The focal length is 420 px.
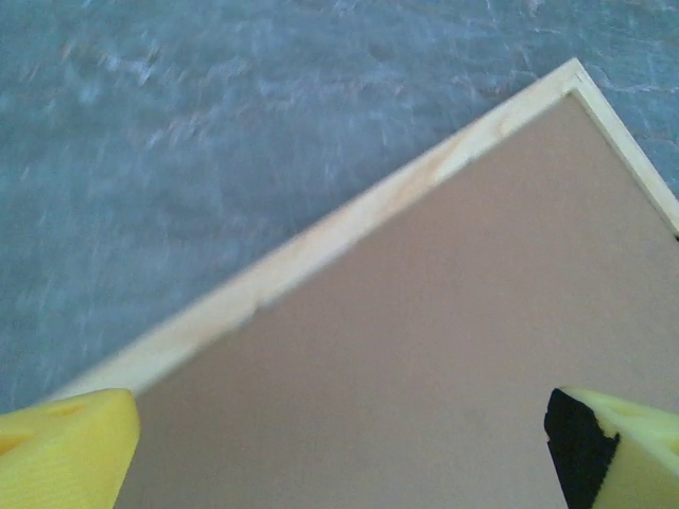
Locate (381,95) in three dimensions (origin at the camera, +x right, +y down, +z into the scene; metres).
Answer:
(0.025, -0.085, 0.222)

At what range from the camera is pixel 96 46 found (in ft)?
0.61

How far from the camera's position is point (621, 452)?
0.07 meters

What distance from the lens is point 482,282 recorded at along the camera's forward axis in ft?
0.71

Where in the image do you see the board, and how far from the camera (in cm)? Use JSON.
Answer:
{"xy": [445, 350], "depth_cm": 20.1}

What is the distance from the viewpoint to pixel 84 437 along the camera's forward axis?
7.7cm

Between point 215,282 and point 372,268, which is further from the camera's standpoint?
point 372,268

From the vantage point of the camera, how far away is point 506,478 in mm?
196

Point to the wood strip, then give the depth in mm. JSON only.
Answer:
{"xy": [350, 228], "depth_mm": 200}

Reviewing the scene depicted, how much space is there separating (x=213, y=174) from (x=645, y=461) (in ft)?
0.57

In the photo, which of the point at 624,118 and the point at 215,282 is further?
the point at 624,118

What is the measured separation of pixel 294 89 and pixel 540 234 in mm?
155

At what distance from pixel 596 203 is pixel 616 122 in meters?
0.06

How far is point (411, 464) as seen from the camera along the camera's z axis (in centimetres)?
18.5

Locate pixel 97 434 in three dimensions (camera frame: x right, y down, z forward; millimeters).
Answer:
(-46, 35, 81)

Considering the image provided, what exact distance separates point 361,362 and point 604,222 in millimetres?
175

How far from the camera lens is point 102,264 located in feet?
0.55

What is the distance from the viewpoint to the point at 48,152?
0.558ft
